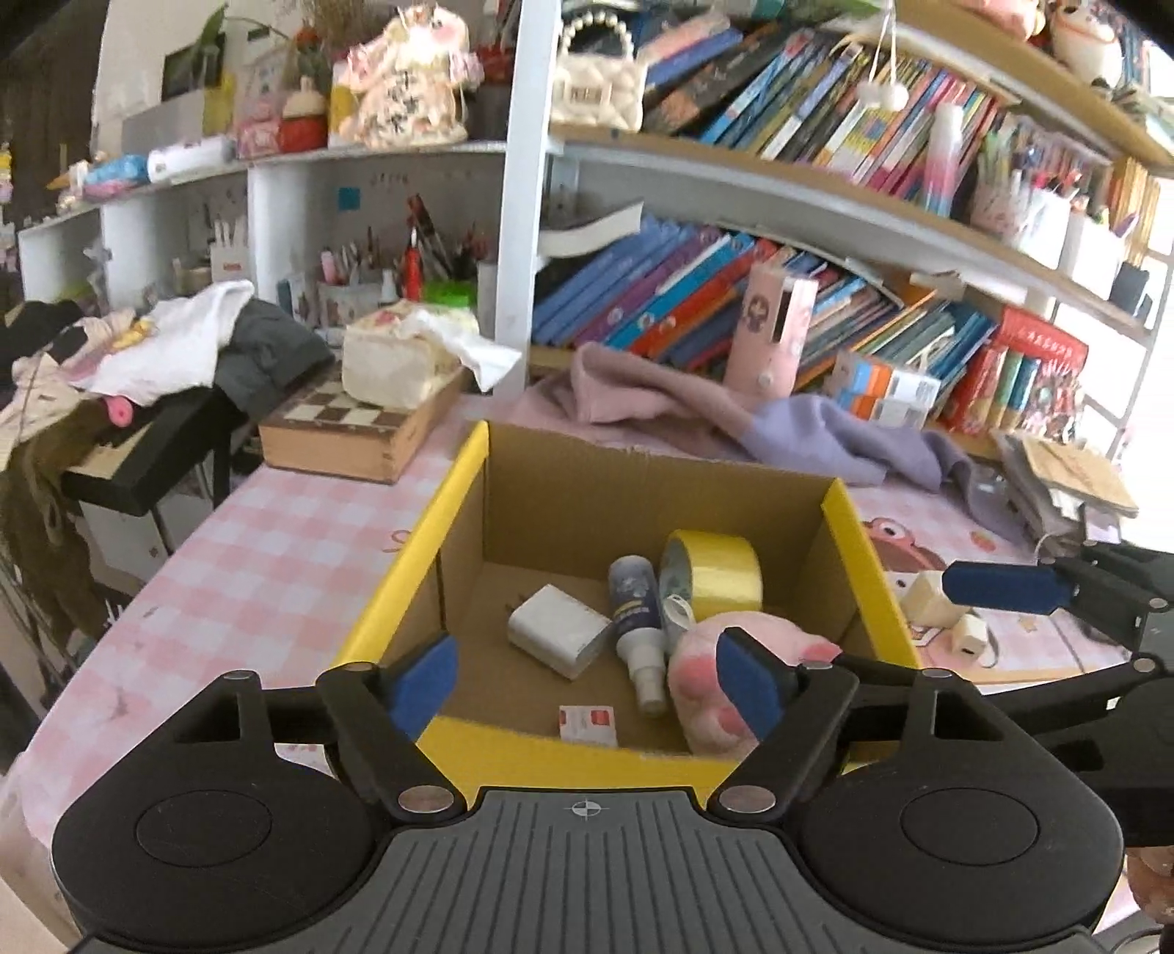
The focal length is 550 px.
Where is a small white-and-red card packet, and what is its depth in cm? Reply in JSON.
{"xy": [588, 725], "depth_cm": 28.1}
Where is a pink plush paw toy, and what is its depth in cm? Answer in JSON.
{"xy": [698, 676], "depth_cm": 23.5}
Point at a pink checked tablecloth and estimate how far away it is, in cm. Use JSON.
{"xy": [294, 544], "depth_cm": 38.8}
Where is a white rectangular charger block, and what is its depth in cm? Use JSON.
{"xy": [558, 641], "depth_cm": 31.4}
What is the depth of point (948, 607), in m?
0.37
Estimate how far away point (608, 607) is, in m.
0.37
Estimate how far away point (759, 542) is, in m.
0.35
